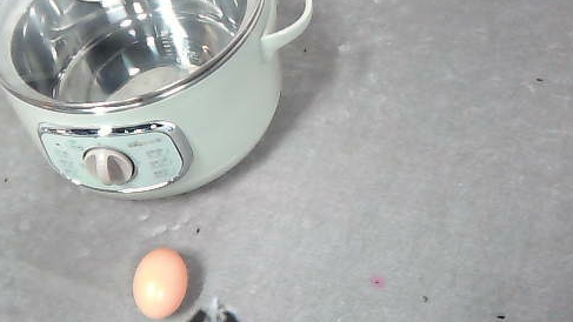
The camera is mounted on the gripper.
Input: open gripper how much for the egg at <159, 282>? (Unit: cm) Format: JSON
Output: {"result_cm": 4.4}
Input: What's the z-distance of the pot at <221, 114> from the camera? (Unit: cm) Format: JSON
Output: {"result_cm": 41.7}
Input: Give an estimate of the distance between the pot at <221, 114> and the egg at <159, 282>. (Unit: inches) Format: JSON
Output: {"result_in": 5.5}
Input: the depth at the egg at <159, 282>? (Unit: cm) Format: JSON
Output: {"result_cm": 41.3}
